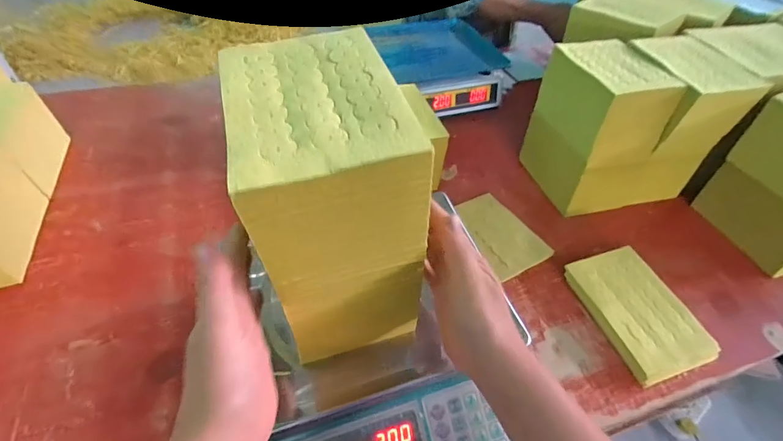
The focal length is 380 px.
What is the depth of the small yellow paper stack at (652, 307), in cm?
50.8
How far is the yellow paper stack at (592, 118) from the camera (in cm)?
62.1
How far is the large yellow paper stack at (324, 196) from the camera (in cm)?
32.9
